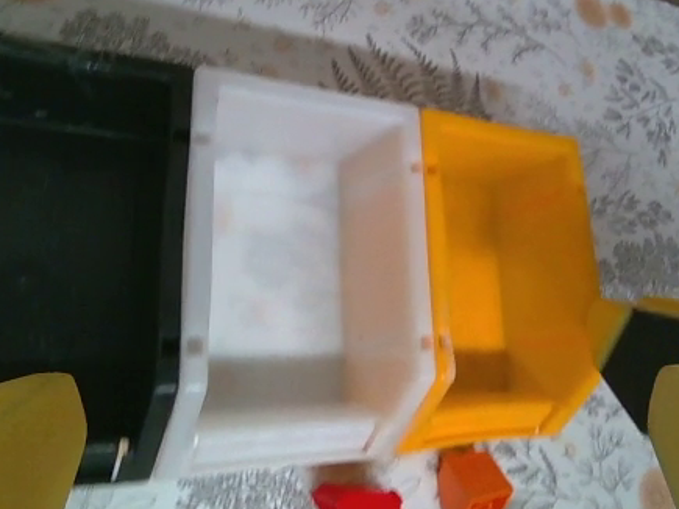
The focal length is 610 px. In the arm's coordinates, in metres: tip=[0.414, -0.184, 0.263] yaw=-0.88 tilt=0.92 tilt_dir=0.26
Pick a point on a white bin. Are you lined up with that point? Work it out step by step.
White bin: at (306, 211)
Spot straight below the gripper: (154, 399)
Error right in the picture ≈ 0.092 m
Error up in the picture ≈ 0.106 m
Picture right, in the arm's axes = (cos(yaw), sin(yaw)) = (cos(-0.88), sin(-0.88)) = (0.637, -0.771)
Picture up, in the arm's axes = (-sin(yaw), cos(yaw)) = (0.771, 0.637)
Move = error right × picture right + error up × picture up = 0.092 × (0.637, -0.771) + 0.106 × (0.771, 0.637) = (0.140, -0.003) m
New position = tip + move = (0.414, -0.184) + (0.140, -0.003) = (0.554, -0.187) m
Length of the move = √(0.140² + (-0.003)²) = 0.140 m
Lined up (within 0.02 m)? 0.140 ≥ 0.02, so no
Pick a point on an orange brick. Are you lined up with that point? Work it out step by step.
Orange brick: at (476, 492)
Spot straight below the gripper: (154, 399)
Error right in the picture ≈ 0.187 m
Error up in the picture ≈ -0.051 m
Picture right, in the arm's axes = (cos(yaw), sin(yaw)) = (cos(-0.88), sin(-0.88)) = (0.637, -0.771)
Picture up, in the arm's axes = (-sin(yaw), cos(yaw)) = (0.771, 0.637)
Move = error right × picture right + error up × picture up = 0.187 × (0.637, -0.771) + (-0.051) × (0.771, 0.637) = (0.080, -0.177) m
New position = tip + move = (0.414, -0.184) + (0.080, -0.177) = (0.494, -0.361) m
Length of the move = √(0.080² + (-0.177)²) = 0.194 m
Lined up (within 0.02 m)? 0.194 ≥ 0.02, so no
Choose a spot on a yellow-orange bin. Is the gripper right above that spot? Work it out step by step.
Yellow-orange bin: at (514, 278)
Spot straight below the gripper: (154, 399)
Error right in the picture ≈ 0.238 m
Error up in the picture ≈ 0.074 m
Picture right, in the arm's axes = (cos(yaw), sin(yaw)) = (cos(-0.88), sin(-0.88)) = (0.637, -0.771)
Picture up, in the arm's axes = (-sin(yaw), cos(yaw)) = (0.771, 0.637)
Move = error right × picture right + error up × picture up = 0.238 × (0.637, -0.771) + 0.074 × (0.771, 0.637) = (0.209, -0.136) m
New position = tip + move = (0.414, -0.184) + (0.209, -0.136) = (0.623, -0.320) m
Length of the move = √(0.209² + (-0.136)²) = 0.249 m
Lined up (within 0.02 m)? 0.249 ≥ 0.02, so no
